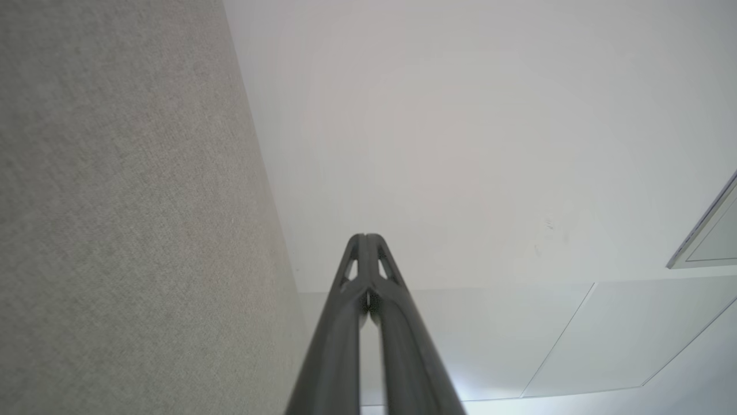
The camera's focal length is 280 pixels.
* **the spot at pixel x=186, y=71 camera distance:** 23.7 cm
* **more distant of the spot at pixel x=178, y=187 / the spot at pixel x=209, y=23:** The spot at pixel x=209, y=23
* **sensor-to-spot at pixel x=189, y=389 distance:** 22.0 cm
* **the spot at pixel x=107, y=396 distance from lens:** 15.3 cm
* **est. distance the spot at pixel x=189, y=389 to the spot at pixel x=178, y=187:** 16.2 cm
* **the spot at pixel x=107, y=42 z distance from camera:** 16.3 cm
* **Distance (the spot at pixel x=107, y=396, the spot at pixel x=186, y=71):** 23.7 cm
